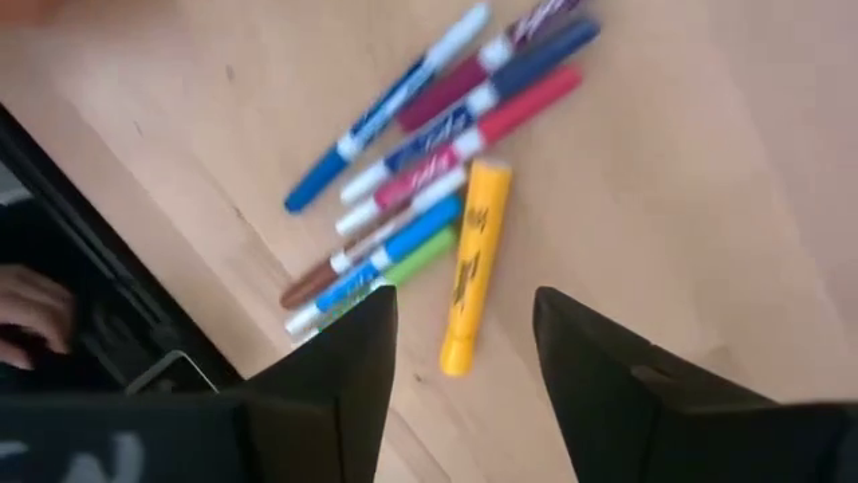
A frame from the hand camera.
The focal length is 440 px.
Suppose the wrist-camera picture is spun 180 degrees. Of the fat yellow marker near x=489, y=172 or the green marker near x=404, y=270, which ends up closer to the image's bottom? the fat yellow marker
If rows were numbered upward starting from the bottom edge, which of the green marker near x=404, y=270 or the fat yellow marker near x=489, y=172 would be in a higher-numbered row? the fat yellow marker
